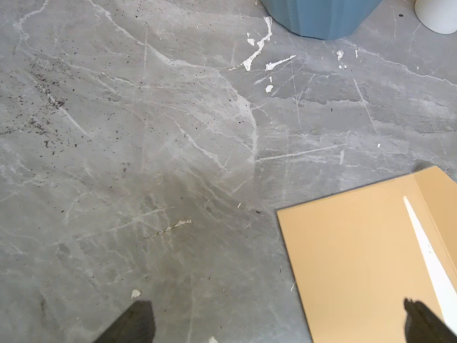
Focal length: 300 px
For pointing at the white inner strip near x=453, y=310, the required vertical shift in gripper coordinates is down.
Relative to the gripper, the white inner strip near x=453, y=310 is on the right.
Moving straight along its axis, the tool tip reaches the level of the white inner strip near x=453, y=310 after 6.6 cm.
